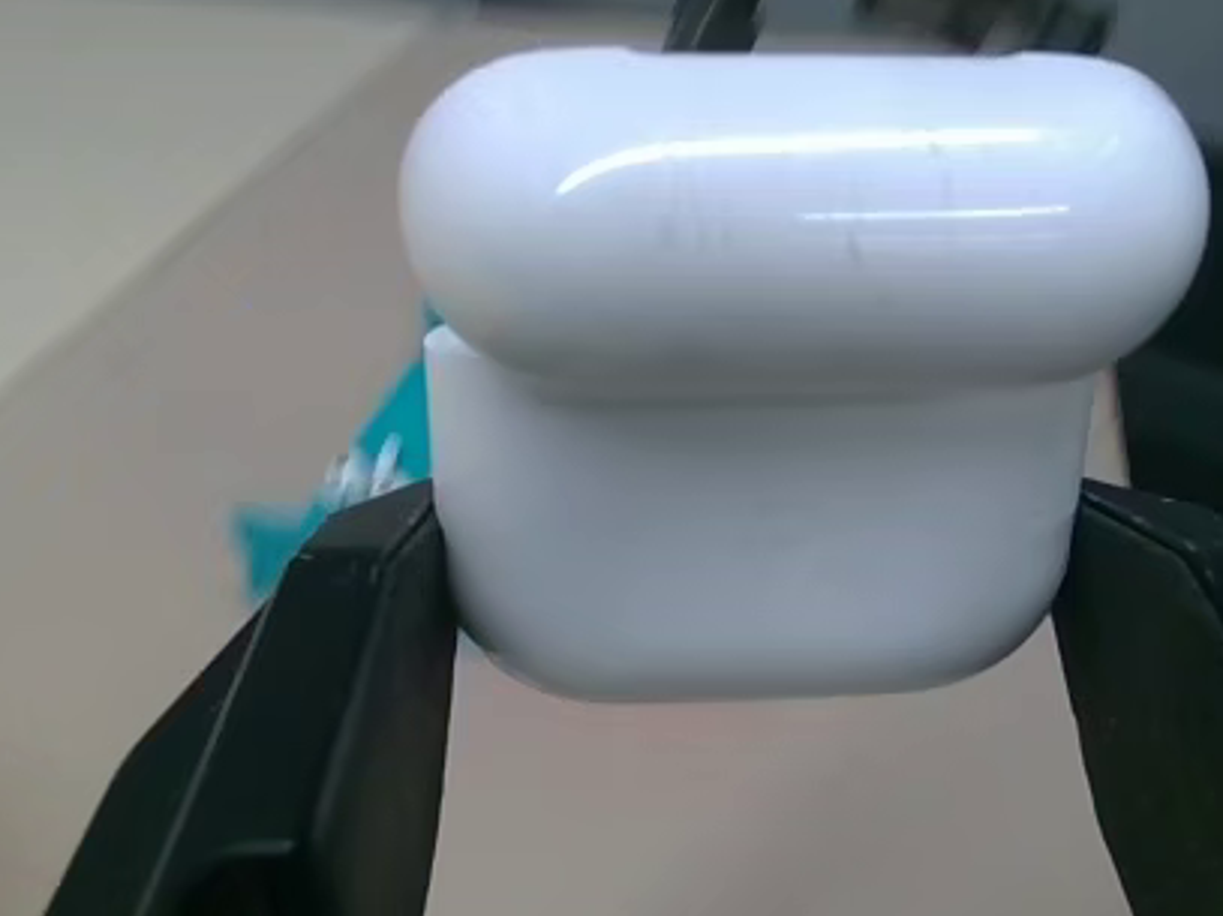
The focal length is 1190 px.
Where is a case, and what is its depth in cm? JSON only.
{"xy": [803, 364], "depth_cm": 7.4}
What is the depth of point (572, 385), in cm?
7.7
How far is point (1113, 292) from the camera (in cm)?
7.2
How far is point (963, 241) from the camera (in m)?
0.071
